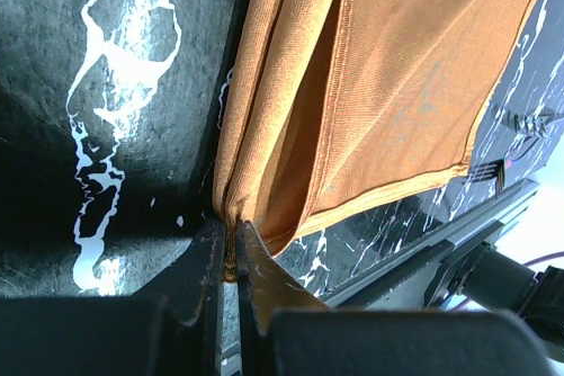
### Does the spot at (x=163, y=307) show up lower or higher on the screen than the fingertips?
lower

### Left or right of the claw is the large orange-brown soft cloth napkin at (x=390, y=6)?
right

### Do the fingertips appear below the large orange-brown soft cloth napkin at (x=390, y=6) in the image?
yes

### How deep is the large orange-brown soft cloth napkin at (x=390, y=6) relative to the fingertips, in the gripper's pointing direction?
62 mm

